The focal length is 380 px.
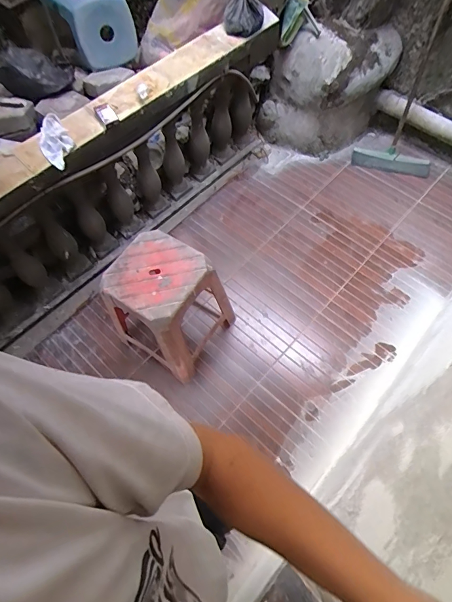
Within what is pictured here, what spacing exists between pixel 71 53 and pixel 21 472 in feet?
7.810

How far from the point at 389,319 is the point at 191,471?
1446 mm

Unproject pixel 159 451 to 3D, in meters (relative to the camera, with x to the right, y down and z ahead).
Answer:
(-0.049, 0.112, 0.281)

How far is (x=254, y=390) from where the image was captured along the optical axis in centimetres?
149.6

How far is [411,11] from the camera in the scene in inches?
60.20

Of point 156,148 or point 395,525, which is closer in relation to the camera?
point 395,525

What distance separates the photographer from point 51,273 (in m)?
1.560

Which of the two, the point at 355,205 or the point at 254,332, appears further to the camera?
the point at 355,205

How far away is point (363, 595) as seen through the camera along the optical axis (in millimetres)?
281

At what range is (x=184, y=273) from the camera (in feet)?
3.854

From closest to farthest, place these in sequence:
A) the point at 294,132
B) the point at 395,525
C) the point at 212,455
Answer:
the point at 212,455, the point at 395,525, the point at 294,132

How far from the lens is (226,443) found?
0.355 metres

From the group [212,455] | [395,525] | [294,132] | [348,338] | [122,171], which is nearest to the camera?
[212,455]

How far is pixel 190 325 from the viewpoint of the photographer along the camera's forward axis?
1.589 m

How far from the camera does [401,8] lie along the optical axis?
152.5 cm

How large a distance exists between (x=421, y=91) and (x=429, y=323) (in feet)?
3.546

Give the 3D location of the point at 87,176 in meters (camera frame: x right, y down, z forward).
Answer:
(-0.482, -0.434, 1.313)

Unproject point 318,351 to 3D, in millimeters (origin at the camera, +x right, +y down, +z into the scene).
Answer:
(371, 203, 1511)

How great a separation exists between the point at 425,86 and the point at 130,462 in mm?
2061

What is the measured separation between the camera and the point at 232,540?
3.943 feet

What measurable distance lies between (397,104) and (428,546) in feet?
6.382

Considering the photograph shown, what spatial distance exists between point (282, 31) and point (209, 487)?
6.055 ft

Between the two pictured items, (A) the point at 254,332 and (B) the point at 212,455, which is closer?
(B) the point at 212,455
